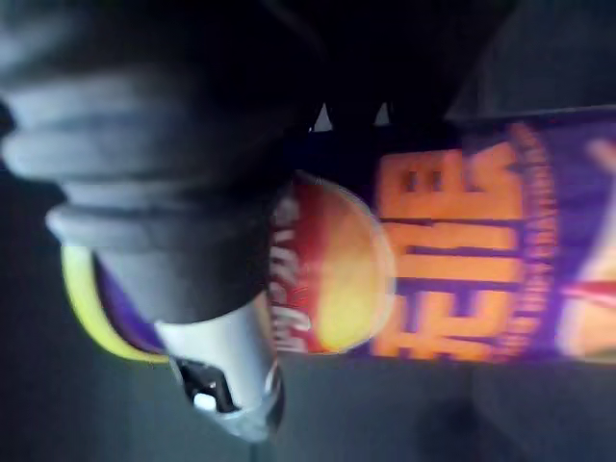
Give the depth of the spot at pixel 494,294 relative to the camera. A rough figure will do. Reply in plain English.
By my estimate, the spot at pixel 494,294 is 9 cm from the camera.
I'd like the distance from the camera to the spot at pixel 502,157. A rough figure will do. Reply in plain English.
Seen from the camera, the spot at pixel 502,157 lies at a depth of 8 cm.
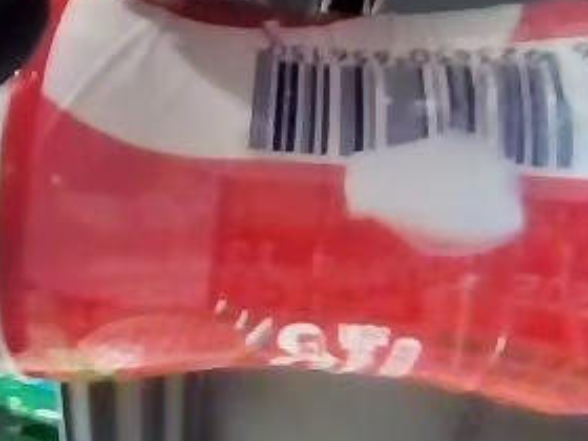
Give the depth of the spot at pixel 488,309 relative to the camera. A rough figure will do. Reply in plain English.
By my estimate, the spot at pixel 488,309 is 9 cm from the camera.
I'd like the distance from the camera to the spot at pixel 208,49. A rough figure will do. Reply in plain English.
Seen from the camera, the spot at pixel 208,49 lies at a depth of 9 cm.
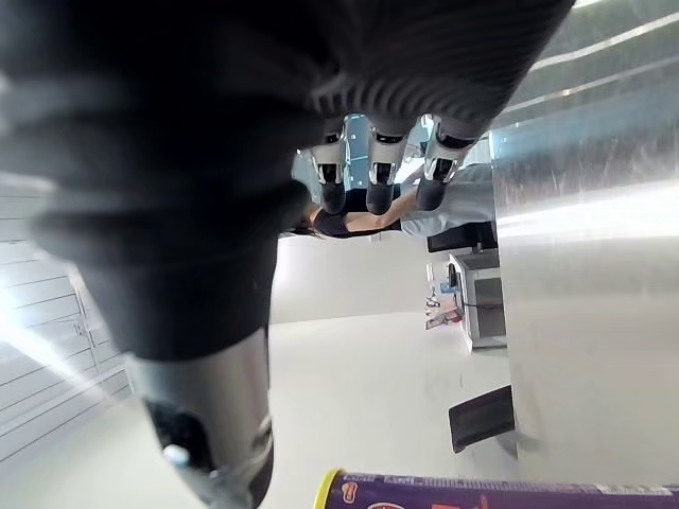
Give the depth of the spot at pixel 503,80 relative to the camera. A rough figure will do. Reply in plain English.
By my estimate, the spot at pixel 503,80 is 7 cm from the camera.
I'd like the distance from the camera to the spot at pixel 471,79. A rough figure will do. Reply in plain English.
Seen from the camera, the spot at pixel 471,79 lies at a depth of 7 cm.
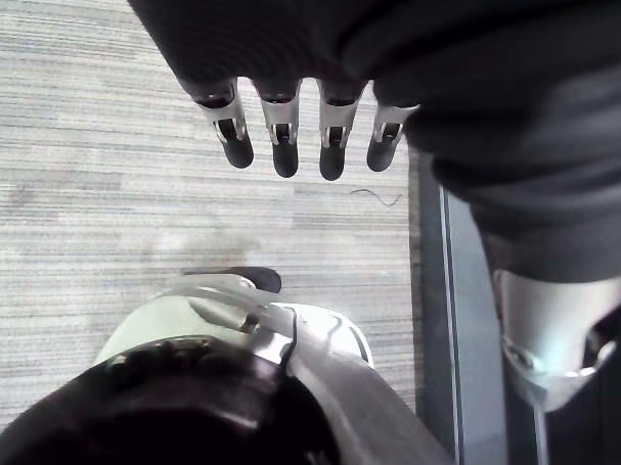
Give the depth of the spot at pixel 390,246 relative to the camera. A rough figure will do. Reply in plain English.
By my estimate, the spot at pixel 390,246 is 65 cm from the camera.
I'd like the distance from the camera to the spot at pixel 312,70. A rough figure will do. Reply in plain English.
Seen from the camera, the spot at pixel 312,70 lies at a depth of 8 cm.
